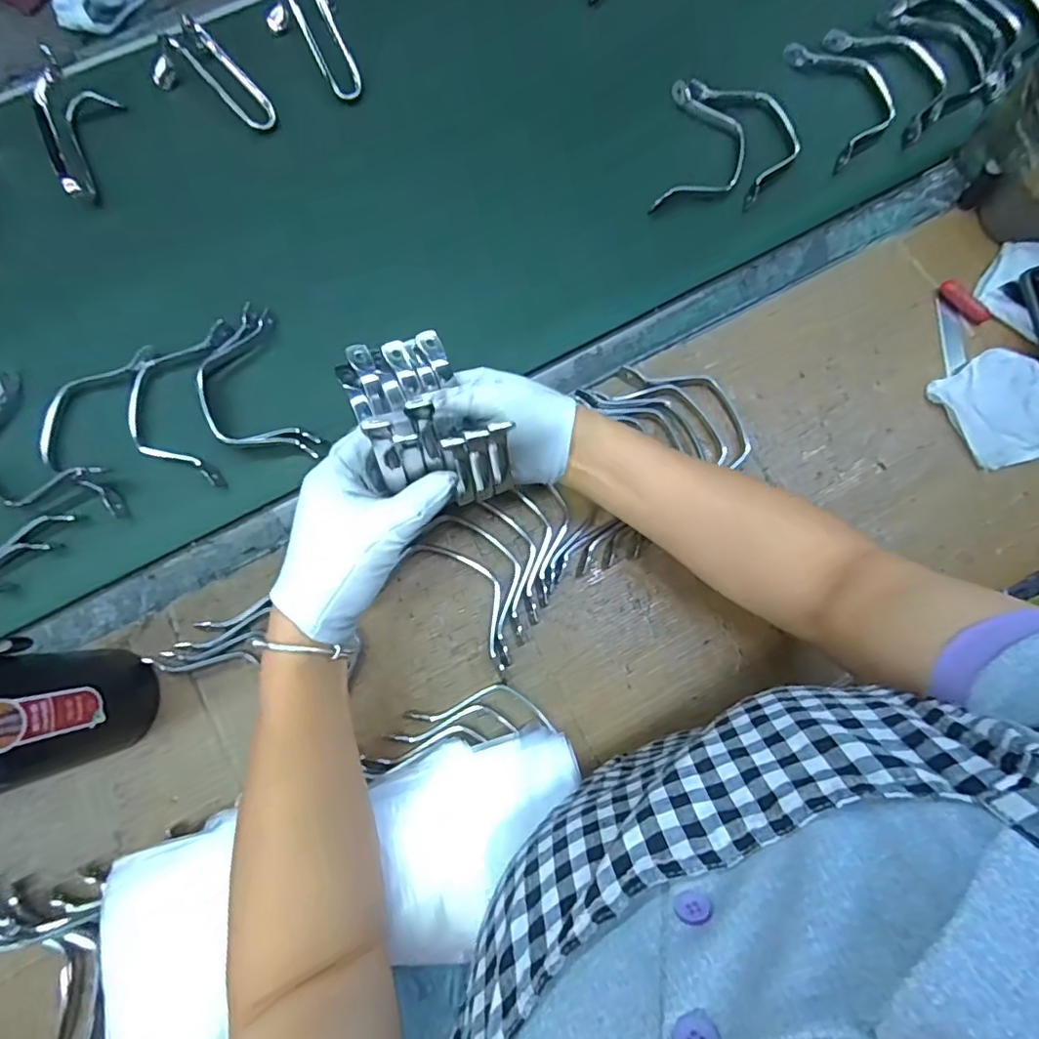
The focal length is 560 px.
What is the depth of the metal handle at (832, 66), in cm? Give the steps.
Opposite edges: (790, 43), (844, 167)
Actual span ≈ 13.3 cm
Span in pixels = √((844 - 790)² + (167 - 43)²) = 135 px
Distance from the camera = focal length · actual span / span in pixels = 560 · 13.3 / 135 = 55.2 cm
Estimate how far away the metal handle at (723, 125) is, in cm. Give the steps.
Opposite edges: (679, 79), (654, 213)
Actual span ≈ 13.2 cm
Span in pixels = √((679 - 654)² + (213 - 79)²) = 136 px
Distance from the camera = focal length · actual span / span in pixels = 560 · 13.2 / 136 = 54.4 cm
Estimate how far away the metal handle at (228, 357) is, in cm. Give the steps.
Opposite edges: (248, 305), (315, 461)
Actual span ≈ 14.1 cm
Span in pixels = √((315 - 248)² + (461 - 305)²) = 170 px
Distance from the camera = focal length · actual span / span in pixels = 560 · 14.1 / 170 = 46.4 cm
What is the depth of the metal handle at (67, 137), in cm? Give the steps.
Opposite edges: (42, 45), (95, 204)
Actual span ≈ 15.4 cm
Span in pixels = √((95 - 42)² + (204 - 45)²) = 168 px
Distance from the camera = focal length · actual span / span in pixels = 560 · 15.4 / 168 = 51.3 cm
